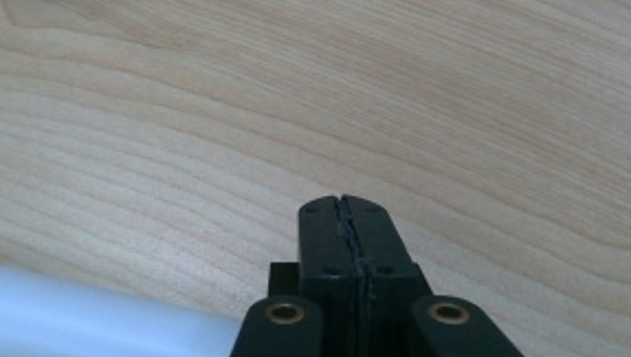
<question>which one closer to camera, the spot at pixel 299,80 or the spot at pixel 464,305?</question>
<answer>Going with the spot at pixel 464,305.</answer>
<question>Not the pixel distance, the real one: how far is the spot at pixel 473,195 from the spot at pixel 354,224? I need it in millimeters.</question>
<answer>approx 59 mm</answer>
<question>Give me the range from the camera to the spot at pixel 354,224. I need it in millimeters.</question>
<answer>About 94 mm.</answer>
